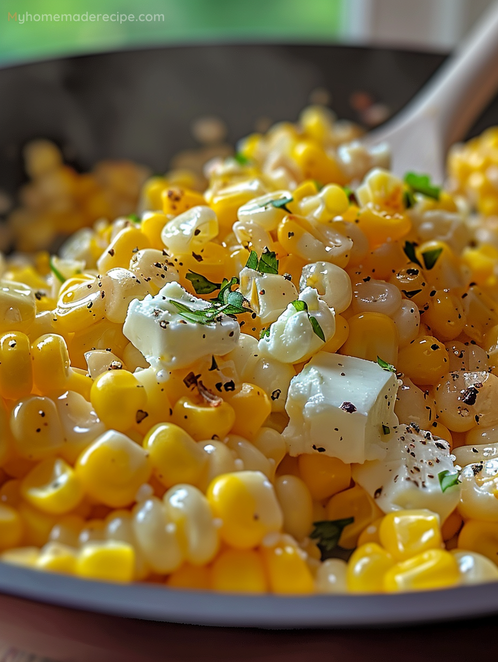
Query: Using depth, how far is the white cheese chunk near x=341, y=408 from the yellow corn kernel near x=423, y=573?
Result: distance from the white cheese chunk near x=341, y=408 to the yellow corn kernel near x=423, y=573 is roughly 0.027 m
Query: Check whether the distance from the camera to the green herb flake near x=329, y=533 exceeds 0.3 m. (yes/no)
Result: No
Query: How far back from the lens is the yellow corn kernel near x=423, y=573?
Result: Measured from the camera, the yellow corn kernel near x=423, y=573 is 0.130 m away.
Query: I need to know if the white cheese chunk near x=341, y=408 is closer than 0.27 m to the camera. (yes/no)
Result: Yes
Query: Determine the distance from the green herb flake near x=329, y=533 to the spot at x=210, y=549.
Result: The 3D distance between the green herb flake near x=329, y=533 and the spot at x=210, y=549 comes to 0.021 m.
